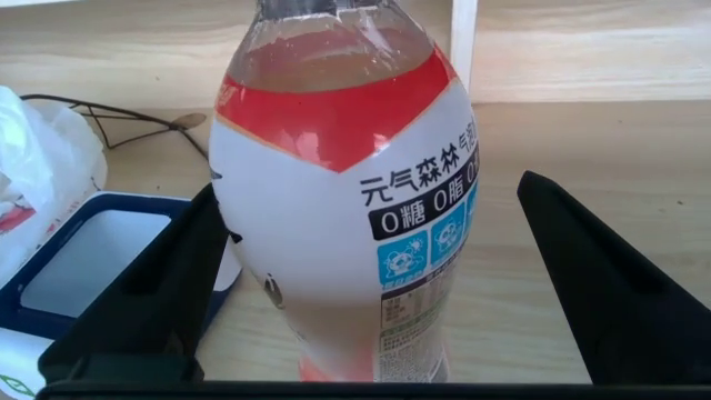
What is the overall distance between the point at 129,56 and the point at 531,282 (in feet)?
1.651

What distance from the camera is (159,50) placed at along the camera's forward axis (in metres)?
0.435

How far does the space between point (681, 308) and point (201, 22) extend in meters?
0.454

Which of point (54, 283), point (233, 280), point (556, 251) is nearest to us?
point (556, 251)

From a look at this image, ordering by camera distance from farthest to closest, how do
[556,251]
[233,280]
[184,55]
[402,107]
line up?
1. [184,55]
2. [233,280]
3. [556,251]
4. [402,107]

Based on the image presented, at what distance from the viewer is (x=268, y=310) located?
9.12 inches

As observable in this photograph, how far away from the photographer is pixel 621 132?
34.3 cm

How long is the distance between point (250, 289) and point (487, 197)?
0.620 feet

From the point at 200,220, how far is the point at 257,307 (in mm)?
154

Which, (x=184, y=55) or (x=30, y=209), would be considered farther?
(x=184, y=55)

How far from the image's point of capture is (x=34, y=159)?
0.308 meters

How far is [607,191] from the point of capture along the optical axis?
0.926ft

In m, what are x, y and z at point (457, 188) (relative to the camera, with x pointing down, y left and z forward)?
(-0.002, -0.019, 0.070)

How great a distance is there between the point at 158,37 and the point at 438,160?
1.539 feet

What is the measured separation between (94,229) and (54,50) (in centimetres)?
40.2

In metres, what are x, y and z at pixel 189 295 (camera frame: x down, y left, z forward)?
(0.022, 0.038, 0.084)

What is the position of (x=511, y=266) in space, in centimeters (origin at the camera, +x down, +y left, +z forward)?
(4.3, -10.1, 23.6)

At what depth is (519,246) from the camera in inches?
9.73

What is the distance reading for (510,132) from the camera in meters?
0.361

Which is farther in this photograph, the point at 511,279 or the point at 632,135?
the point at 632,135

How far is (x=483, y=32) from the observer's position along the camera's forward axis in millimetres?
373

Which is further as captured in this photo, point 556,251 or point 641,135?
point 641,135

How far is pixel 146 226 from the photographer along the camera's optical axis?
209 millimetres
